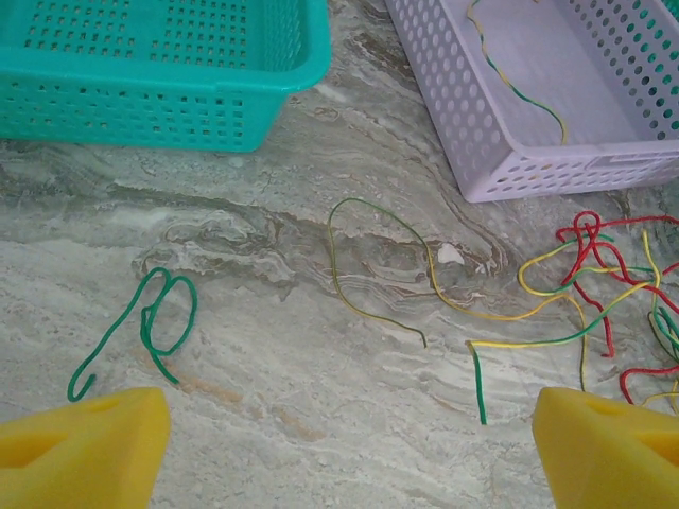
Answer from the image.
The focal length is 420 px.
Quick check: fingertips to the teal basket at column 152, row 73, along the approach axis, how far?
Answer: 0.154 m
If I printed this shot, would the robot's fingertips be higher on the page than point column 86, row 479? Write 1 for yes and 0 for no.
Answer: 1
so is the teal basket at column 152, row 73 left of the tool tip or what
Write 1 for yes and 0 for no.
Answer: 1
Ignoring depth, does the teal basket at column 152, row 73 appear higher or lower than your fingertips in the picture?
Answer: higher
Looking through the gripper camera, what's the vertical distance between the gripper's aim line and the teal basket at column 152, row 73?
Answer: up by 0.065 m
